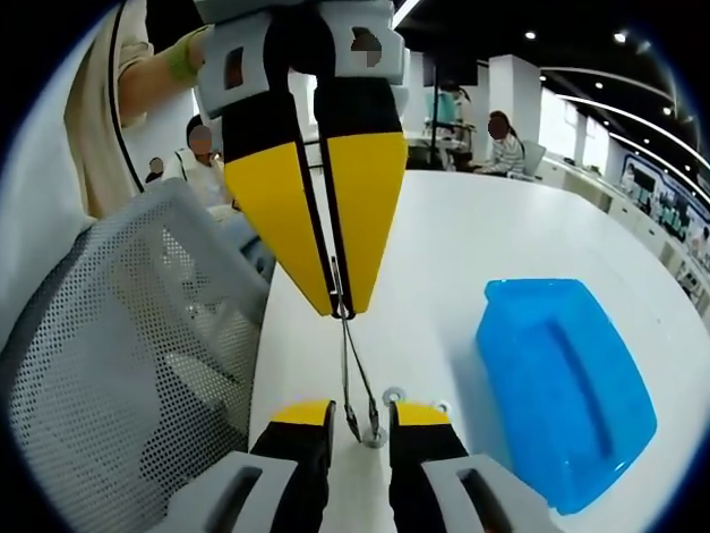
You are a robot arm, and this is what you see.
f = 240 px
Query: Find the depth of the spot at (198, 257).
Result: 7.3 inches, roughly.
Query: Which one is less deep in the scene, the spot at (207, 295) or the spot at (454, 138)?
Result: The closer one is the spot at (207, 295).
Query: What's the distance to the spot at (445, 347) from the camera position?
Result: Estimated at 6.9 inches.
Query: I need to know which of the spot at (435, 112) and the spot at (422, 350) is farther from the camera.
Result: The spot at (435, 112) lies farther out.
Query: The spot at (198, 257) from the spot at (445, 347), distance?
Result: Looks like 9.1 inches.
